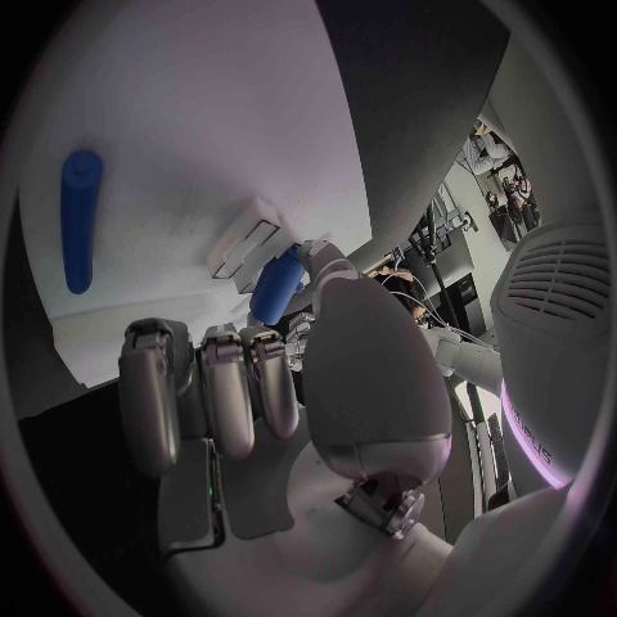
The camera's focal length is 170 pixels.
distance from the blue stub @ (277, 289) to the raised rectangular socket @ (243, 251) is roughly 4 cm
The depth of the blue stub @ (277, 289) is 13 cm.
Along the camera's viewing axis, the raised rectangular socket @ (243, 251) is 11 cm out.
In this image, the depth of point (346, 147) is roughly 9 cm.
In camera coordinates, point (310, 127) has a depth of 7 cm.
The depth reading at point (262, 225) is 10 cm.
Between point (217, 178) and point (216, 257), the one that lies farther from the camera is point (216, 257).
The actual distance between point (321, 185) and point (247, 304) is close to 17 cm.
